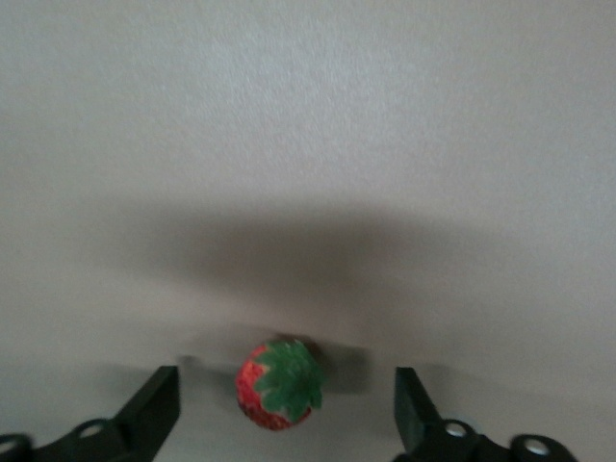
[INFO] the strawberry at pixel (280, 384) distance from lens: 136 millimeters
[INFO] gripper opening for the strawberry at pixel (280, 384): 33 millimeters
